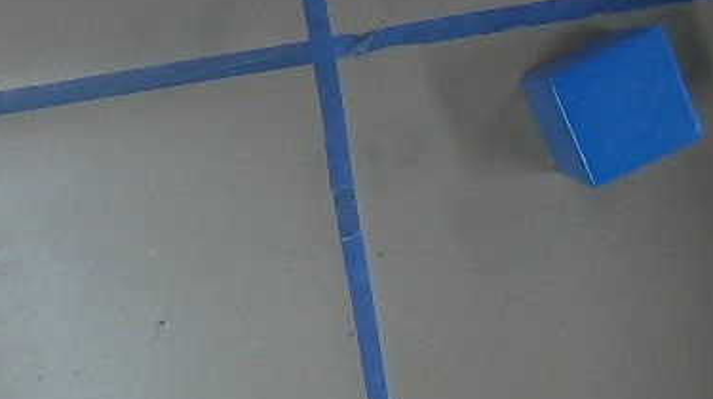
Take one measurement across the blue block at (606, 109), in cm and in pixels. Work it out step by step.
Real span ~ 5.9 cm
Edges: (545, 137), (681, 77)
Span in pixels = sqrt((681 - 545)**2 + (137 - 77)**2) = 149 px
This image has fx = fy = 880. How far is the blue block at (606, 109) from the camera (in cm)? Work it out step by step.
Distance = focal length * real span / span in pixels = 880 * 5.9 / 149 = 34.8 cm
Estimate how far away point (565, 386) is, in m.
0.43
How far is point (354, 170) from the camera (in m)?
0.40
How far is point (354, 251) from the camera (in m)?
0.41
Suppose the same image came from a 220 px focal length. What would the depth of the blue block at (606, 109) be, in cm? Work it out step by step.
Distance = focal length * real span / span in pixels = 220 * 5.9 / 149 = 8.7 cm
